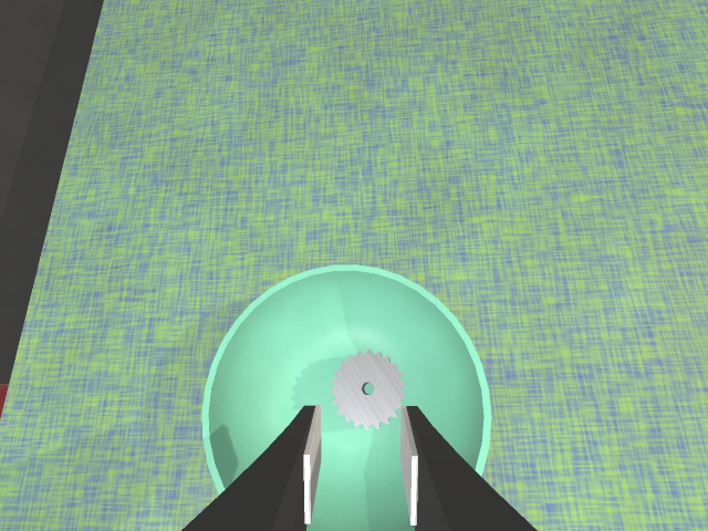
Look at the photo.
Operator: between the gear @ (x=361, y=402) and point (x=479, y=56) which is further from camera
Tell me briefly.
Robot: My answer is point (x=479, y=56).
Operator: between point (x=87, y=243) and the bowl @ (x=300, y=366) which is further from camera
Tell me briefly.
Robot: My answer is point (x=87, y=243).
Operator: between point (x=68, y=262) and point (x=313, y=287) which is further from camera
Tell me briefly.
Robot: My answer is point (x=68, y=262).
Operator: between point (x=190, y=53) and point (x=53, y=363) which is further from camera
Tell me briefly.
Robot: My answer is point (x=190, y=53).
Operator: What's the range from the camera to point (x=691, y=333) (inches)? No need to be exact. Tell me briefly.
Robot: Roughly 8 inches.
